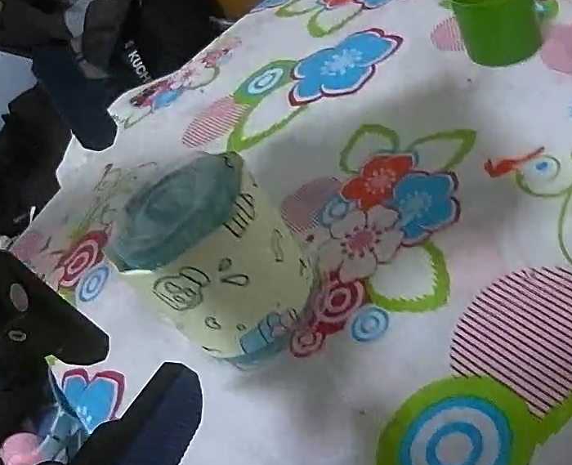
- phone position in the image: No phone visible.
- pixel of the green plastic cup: (x=495, y=15)
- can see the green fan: No.
